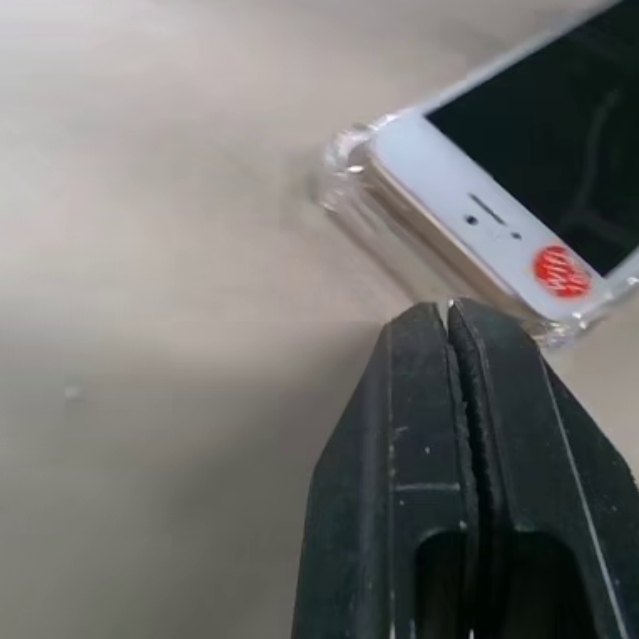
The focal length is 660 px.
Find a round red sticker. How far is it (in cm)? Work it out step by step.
Pixel: (559, 270)
Edge pixels: (540, 252), (584, 295)
Size in the image = sqrt((584 - 540)^2 + (295 - 252)^2) = 62 px
True size ≈ 1.1 cm
Distance = focal length * true size / size in the image = 660 * 1.1 / 62 = 11.7 cm
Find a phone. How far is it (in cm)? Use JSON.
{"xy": [526, 173], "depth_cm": 12.6}
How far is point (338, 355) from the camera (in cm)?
10.6
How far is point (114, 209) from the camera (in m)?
0.114
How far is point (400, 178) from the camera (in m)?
0.123
